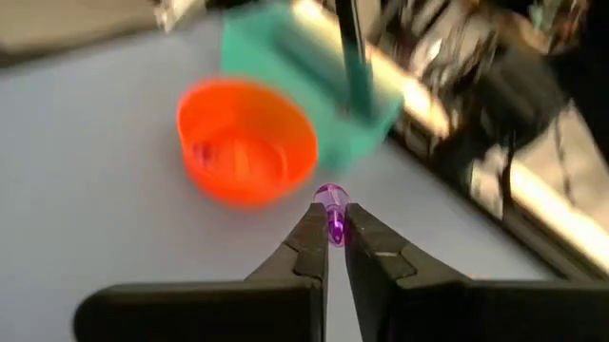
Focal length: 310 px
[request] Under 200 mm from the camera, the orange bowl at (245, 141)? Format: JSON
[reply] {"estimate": false}
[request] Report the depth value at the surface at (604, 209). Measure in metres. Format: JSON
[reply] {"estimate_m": 0.46}
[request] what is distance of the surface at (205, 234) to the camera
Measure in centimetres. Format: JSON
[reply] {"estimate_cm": 23}
